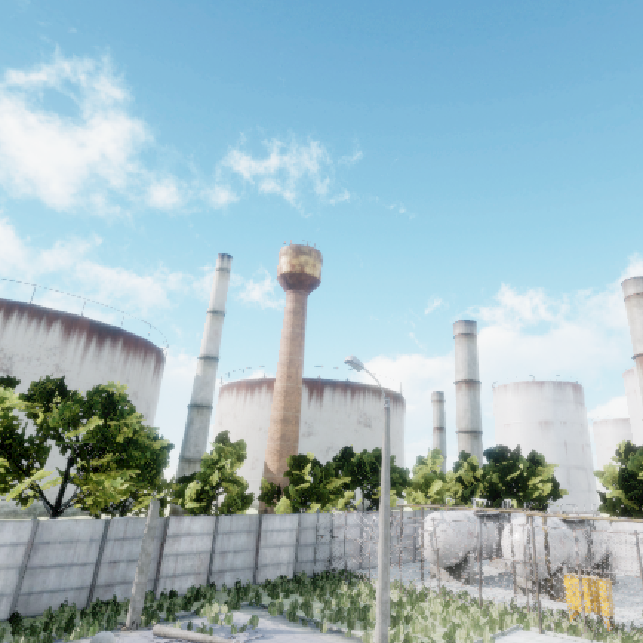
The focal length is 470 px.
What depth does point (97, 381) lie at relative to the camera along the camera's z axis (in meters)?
86.0

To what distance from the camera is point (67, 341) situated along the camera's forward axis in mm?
83087

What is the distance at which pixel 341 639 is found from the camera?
18.6 m

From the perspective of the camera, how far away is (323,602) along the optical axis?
24.3m

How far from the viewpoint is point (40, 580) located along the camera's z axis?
22.4 m

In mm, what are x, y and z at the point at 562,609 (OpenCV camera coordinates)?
(11130, 13218, 20964)

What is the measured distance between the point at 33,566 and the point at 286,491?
17.6 meters

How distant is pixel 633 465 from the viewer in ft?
120

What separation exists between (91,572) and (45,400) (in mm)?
8539

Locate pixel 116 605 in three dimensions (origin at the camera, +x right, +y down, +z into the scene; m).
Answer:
(-8.96, 12.75, 23.25)

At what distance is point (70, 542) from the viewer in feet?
76.4

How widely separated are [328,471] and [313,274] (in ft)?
154

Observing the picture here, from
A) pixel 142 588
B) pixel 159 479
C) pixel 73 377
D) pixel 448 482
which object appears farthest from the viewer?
pixel 73 377

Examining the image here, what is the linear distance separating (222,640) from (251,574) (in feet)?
36.9

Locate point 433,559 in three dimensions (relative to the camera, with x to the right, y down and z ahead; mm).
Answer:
(7143, 14759, 29318)

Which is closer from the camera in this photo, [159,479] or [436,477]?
[159,479]

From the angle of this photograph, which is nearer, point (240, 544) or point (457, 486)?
point (240, 544)

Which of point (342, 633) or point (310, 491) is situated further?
point (310, 491)

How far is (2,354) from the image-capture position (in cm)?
7755

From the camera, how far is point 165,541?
25.8 metres

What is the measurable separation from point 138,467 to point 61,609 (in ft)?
20.9

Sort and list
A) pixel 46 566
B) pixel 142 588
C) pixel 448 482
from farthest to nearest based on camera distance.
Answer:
pixel 448 482 → pixel 46 566 → pixel 142 588

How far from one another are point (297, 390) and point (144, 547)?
53101 mm
